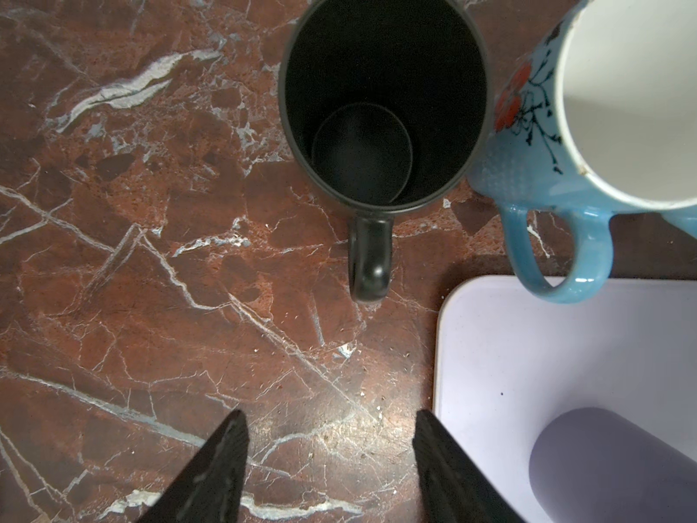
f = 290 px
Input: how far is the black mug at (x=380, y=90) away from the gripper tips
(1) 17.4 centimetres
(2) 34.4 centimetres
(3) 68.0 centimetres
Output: (1) 17.4 centimetres
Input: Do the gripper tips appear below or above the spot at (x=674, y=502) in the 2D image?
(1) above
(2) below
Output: (1) above
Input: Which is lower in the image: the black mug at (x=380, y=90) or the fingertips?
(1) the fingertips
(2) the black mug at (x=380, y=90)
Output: (1) the fingertips
